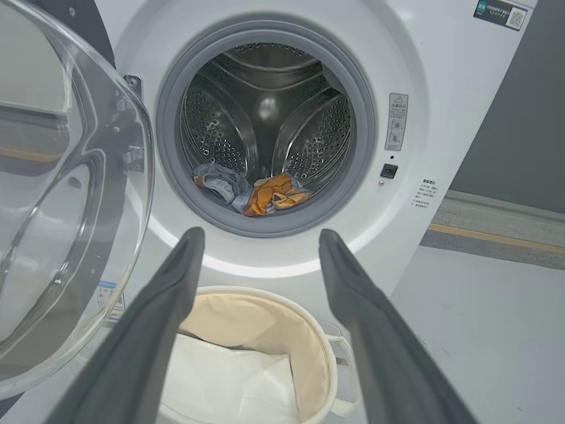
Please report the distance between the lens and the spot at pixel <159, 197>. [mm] 472 millimetres from the camera.
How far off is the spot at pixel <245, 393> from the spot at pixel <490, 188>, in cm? roughly 157 centimetres
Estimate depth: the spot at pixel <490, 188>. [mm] The depth is 1491 millimetres.
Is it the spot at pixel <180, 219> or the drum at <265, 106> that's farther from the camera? I'd go with the drum at <265, 106>.
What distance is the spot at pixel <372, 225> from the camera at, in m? It's 0.50 metres away.
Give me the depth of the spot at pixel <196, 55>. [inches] Its depth is about 14 inches.
